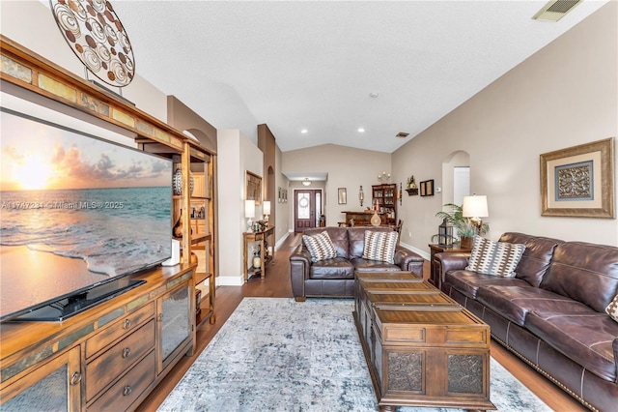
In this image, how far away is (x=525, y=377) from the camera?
76.9 inches

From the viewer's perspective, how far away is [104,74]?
223 centimetres

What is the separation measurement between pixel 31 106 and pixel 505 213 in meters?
4.96

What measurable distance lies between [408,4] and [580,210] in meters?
2.66

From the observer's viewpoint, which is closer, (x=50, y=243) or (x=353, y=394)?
(x=50, y=243)

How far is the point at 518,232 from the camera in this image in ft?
11.1

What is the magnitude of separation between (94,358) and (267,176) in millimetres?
5868

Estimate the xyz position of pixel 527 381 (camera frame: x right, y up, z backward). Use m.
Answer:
(1.64, -1.32, -1.91)

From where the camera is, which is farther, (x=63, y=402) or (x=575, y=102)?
(x=575, y=102)

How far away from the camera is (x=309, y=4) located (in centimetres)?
236

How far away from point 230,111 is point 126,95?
86.5 inches

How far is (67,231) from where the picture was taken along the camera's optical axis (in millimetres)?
1247

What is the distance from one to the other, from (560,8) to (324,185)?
32.5 feet

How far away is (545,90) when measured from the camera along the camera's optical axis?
2.96 meters

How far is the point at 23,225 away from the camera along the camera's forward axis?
3.48 feet

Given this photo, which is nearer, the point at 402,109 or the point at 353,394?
the point at 353,394

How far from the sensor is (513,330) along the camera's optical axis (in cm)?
214

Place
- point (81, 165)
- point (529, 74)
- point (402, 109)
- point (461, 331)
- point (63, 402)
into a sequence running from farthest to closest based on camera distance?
point (402, 109) → point (529, 74) → point (461, 331) → point (81, 165) → point (63, 402)

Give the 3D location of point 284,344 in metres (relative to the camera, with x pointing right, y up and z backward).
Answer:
(-0.23, -1.30, -2.38)

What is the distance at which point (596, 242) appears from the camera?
247 centimetres

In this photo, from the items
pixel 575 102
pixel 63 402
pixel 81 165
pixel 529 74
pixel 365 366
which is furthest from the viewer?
pixel 529 74

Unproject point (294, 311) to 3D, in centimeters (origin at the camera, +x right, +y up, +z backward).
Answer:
(-18, -130, -312)

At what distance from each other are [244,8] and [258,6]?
125mm
